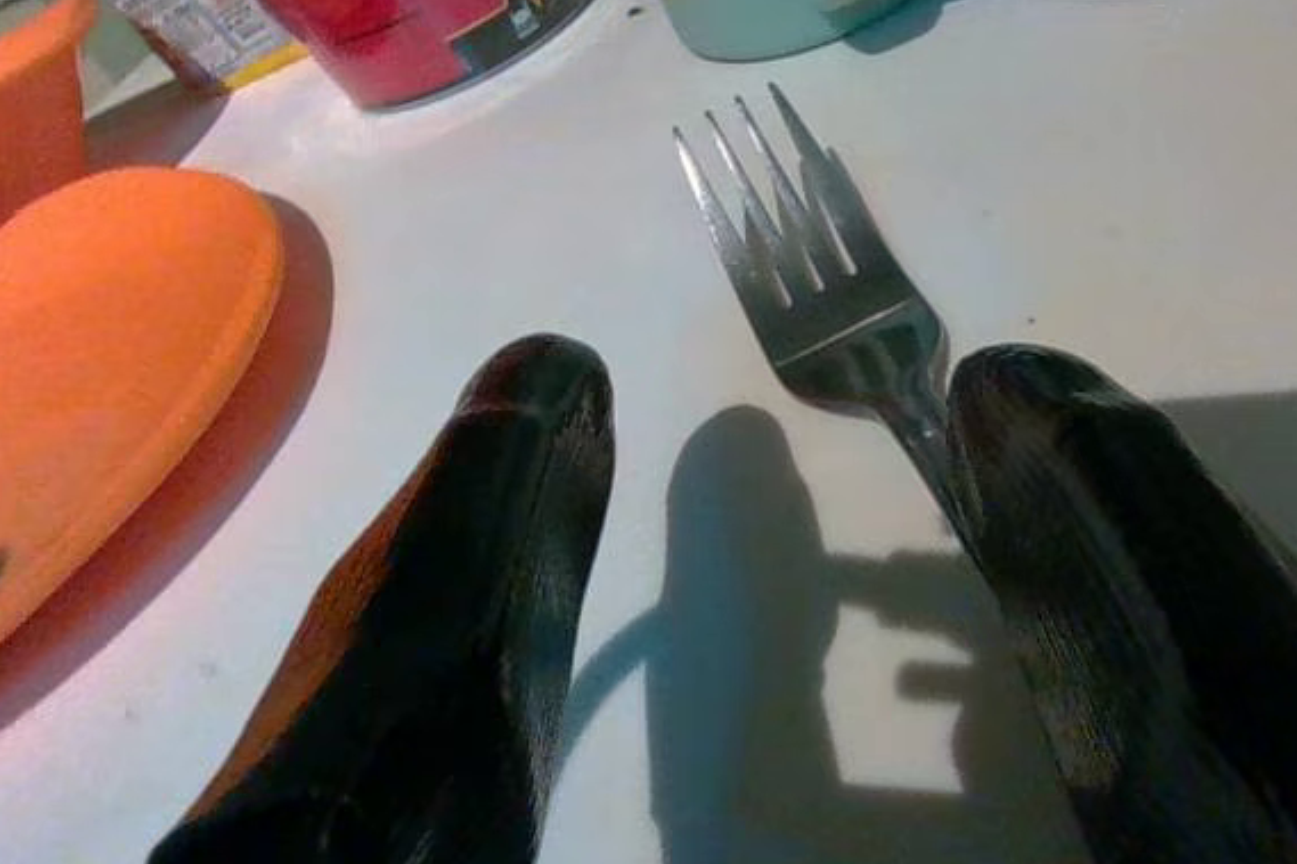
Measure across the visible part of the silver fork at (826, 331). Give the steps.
Physical span ≈ 2.5 cm
Opposite edges: (771, 366), (909, 280)
Span in the image = sqrt((909 - 771)^2 + (366 - 280)^2) = 163 px
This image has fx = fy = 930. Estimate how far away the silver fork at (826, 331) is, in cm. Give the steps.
Depth = focal length * physical span / span in the image = 930 * 2.5 / 163 = 14.3 cm
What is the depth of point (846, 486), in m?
0.12
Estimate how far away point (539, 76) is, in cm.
28.2
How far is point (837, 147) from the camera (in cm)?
18.6
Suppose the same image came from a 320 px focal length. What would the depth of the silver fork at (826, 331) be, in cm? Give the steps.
Depth = focal length * physical span / span in the image = 320 * 2.5 / 163 = 4.9 cm
